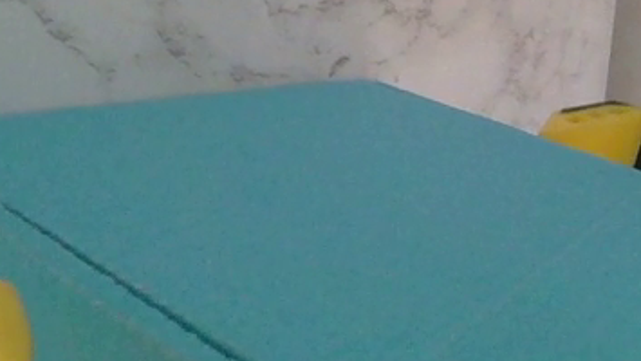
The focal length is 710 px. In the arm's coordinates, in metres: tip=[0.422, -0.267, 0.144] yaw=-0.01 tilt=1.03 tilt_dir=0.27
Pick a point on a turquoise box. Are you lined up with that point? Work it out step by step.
Turquoise box: at (242, 268)
Going straight down, the gripper lands at: (41, 196)
Offset right in the picture ≈ 0.014 m
Offset up in the picture ≈ -0.010 m
Picture right, in the arm's axes = (cos(yaw), sin(yaw)) = (cos(-0.01), sin(-0.01)) = (1.000, -0.010)
Picture up, in the arm's axes = (-sin(yaw), cos(yaw)) = (0.010, 1.000)
Move = offset right × picture right + offset up × picture up = 0.014 × (1.000, -0.010) + (-0.010) × (0.010, 1.000) = (0.014, -0.010) m
Goal = tip + move = (0.422, -0.267) + (0.014, -0.010) = (0.436, -0.277) m
Length of the move = √(0.014² + (-0.010)²) = 0.017 m
Lined up (within 0.02 m)? 0.017 < 0.02, so yes
